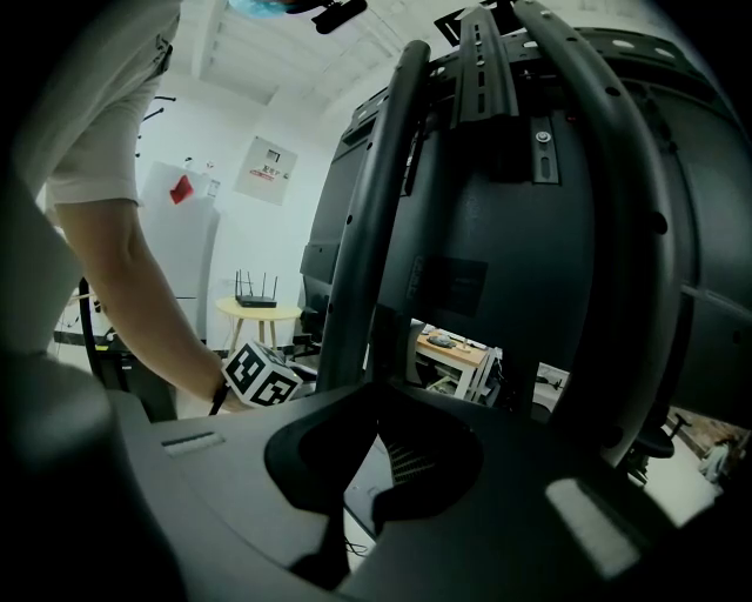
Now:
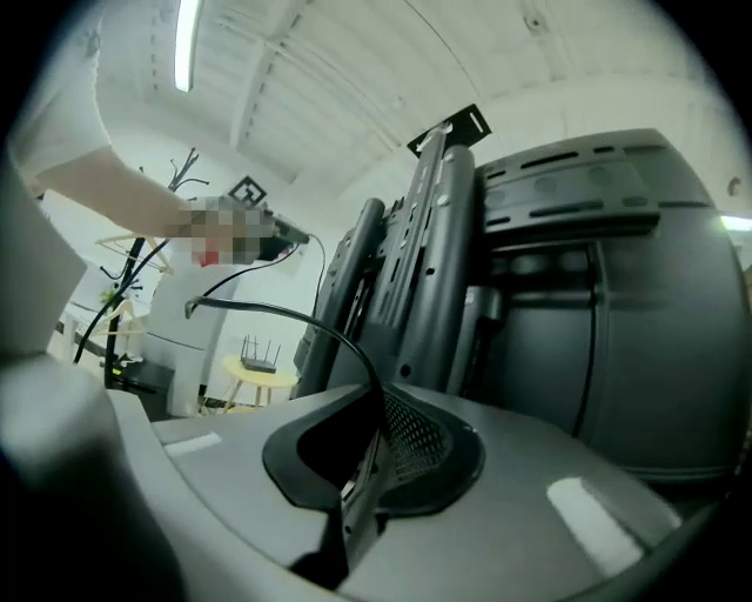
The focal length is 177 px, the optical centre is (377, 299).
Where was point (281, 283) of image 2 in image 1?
[267, 212]
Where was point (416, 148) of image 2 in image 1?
[438, 35]
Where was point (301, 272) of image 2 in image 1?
[288, 196]
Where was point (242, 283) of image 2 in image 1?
[224, 218]
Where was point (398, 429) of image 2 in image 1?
on the gripper
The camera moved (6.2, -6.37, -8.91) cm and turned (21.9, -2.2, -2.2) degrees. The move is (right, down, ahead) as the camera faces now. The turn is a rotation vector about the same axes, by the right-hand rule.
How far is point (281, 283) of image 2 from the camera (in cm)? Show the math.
In image 1: (267, 212)
Lens distortion: too large to triangulate
Depth ≈ 178.7 cm
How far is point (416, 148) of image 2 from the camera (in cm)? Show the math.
In image 1: (438, 35)
Lens distortion: too large to triangulate
Depth ≈ 48.0 cm
